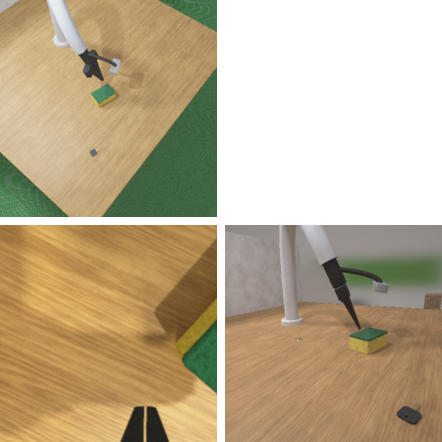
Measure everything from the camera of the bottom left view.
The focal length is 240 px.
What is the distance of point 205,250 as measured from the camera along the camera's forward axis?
0.13 metres

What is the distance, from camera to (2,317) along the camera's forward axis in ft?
0.51

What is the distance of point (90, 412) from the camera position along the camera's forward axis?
0.15 metres

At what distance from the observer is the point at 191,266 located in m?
0.13

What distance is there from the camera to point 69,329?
0.15 metres

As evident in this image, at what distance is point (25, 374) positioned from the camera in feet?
0.51

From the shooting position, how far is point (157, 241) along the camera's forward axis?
0.438 feet

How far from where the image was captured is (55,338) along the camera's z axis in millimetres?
150
